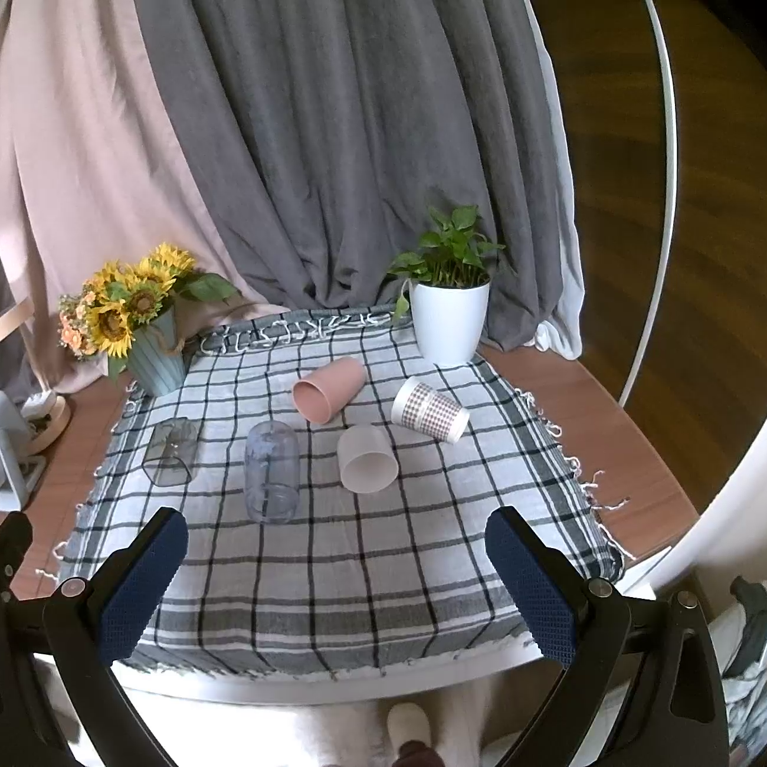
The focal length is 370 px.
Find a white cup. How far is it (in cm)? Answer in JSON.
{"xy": [367, 464], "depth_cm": 41.3}
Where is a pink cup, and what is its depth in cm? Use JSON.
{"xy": [322, 392], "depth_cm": 50.2}
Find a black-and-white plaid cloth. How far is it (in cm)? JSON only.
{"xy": [381, 579], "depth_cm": 34.5}
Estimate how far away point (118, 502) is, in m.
0.457
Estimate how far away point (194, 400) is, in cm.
63.4
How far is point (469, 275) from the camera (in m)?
0.550
